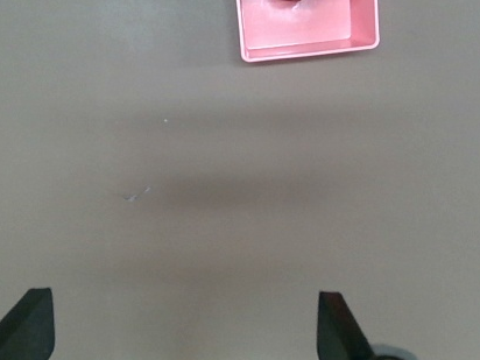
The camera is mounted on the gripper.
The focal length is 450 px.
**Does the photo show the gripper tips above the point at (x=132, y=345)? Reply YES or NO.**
YES

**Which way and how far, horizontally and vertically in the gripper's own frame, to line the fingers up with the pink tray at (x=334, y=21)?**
15.0 centimeters right; 15.5 centimeters up

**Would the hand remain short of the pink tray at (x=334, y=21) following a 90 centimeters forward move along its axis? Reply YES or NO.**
NO

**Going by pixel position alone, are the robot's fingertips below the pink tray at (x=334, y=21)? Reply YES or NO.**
YES

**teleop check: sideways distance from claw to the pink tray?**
15.0 centimeters right

